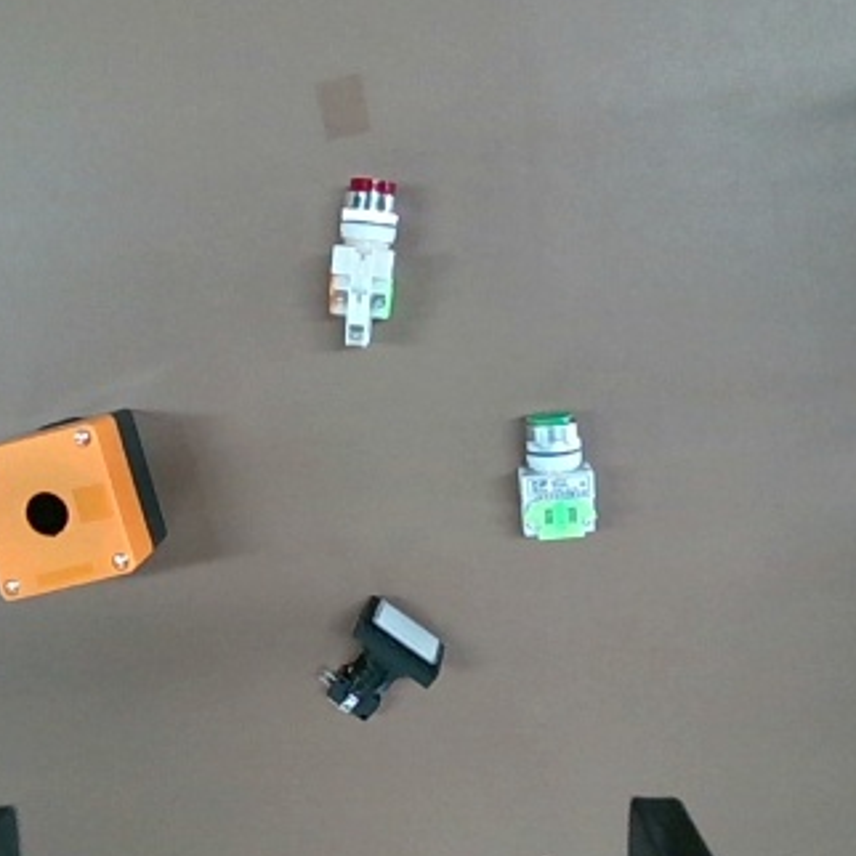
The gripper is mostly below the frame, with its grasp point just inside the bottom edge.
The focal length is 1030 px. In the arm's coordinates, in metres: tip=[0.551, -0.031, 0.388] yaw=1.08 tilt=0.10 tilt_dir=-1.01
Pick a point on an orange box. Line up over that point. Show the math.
Orange box: at (65, 503)
Spot straight below the gripper: (413, 426)
Error right in the picture ≈ -0.172 m
Error up in the picture ≈ -0.028 m
Picture right, in the arm's axes = (cos(yaw), sin(yaw)) = (cos(1.08), sin(1.08)) = (0.471, 0.882)
Picture up, in the arm's axes = (-sin(yaw), cos(yaw)) = (-0.882, 0.471)
Move = error right · picture right + error up · picture up = -0.172 · (0.471, 0.882) + (-0.028) · (-0.882, 0.471) = (-0.056, -0.165) m
Goal = tip + move = (0.551, -0.031) + (-0.056, -0.165) = (0.495, -0.196) m
Distance to move = √((-0.056)² + (-0.165)²) = 0.174 m
Lined up to begin with (within 0.02 m)? 0.174 ≥ 0.02, so no
